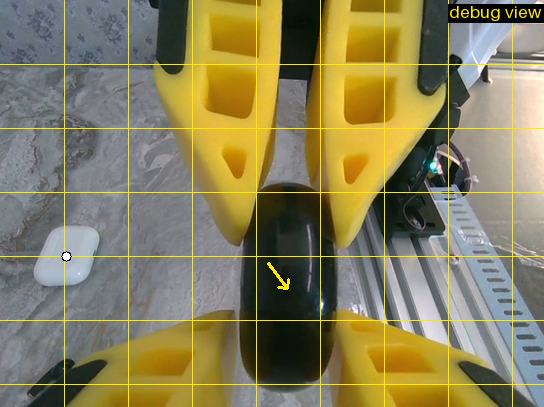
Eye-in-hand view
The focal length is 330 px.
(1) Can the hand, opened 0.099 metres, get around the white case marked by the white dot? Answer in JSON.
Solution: {"answer": true}
